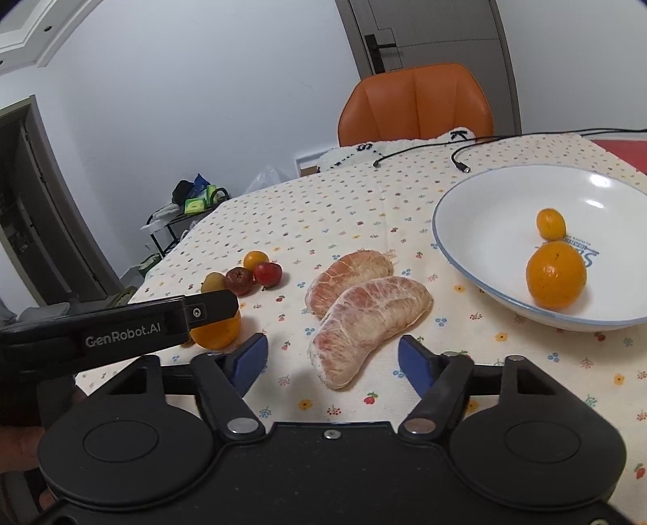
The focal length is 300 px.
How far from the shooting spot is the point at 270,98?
1.523 metres

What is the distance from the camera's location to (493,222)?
0.228 meters

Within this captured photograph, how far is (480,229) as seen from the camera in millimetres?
222

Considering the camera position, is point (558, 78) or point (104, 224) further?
point (104, 224)

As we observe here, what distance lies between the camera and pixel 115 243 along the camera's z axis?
7.368 ft

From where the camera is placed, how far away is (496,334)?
0.155 metres

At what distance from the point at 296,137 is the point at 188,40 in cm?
99.0

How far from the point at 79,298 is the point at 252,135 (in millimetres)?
2620

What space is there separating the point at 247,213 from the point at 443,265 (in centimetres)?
33.5

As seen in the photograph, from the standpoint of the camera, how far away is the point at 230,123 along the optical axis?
1.622 meters

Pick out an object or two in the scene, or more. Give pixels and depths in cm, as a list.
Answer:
- smaller orange fruit (551, 224): 18.5 cm

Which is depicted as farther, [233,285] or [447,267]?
[233,285]

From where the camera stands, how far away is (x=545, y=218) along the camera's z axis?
189mm

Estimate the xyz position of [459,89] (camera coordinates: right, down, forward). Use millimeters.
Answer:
(355, -499, 685)

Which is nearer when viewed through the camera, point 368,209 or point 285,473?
point 285,473

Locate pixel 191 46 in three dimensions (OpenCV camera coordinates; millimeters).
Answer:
(-863, -1353, 1323)

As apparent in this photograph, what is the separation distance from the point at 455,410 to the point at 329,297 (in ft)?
0.484

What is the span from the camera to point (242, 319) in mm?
239
